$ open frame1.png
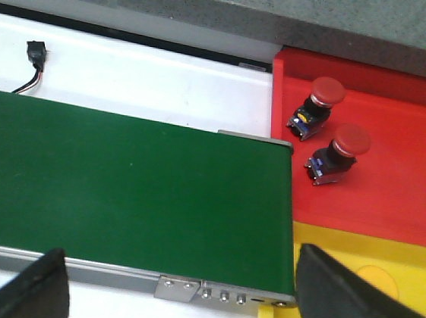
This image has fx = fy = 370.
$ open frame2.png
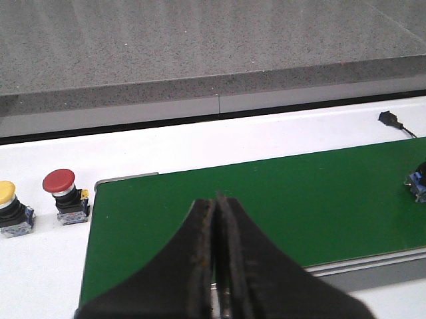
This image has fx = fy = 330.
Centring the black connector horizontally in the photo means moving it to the left.
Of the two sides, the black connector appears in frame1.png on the left.
